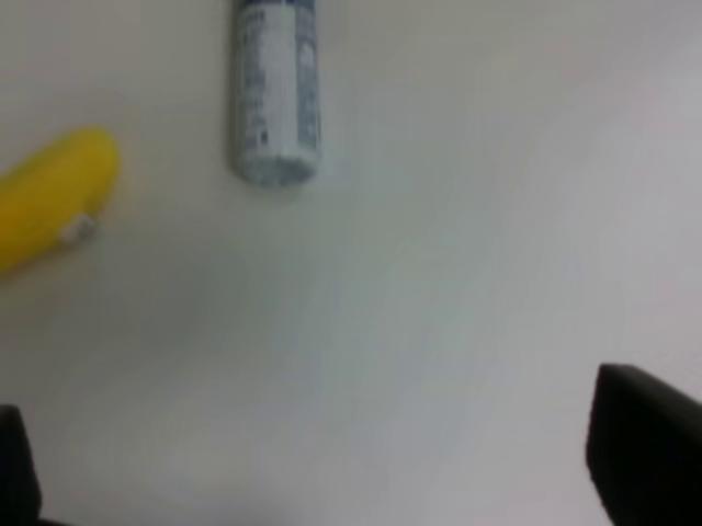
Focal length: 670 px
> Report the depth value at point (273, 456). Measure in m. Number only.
0.368
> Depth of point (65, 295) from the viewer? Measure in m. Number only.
0.383
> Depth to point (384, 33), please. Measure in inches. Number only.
17.4
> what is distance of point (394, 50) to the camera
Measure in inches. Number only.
17.3
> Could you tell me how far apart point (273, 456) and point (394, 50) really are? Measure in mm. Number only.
264
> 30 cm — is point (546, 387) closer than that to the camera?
No.
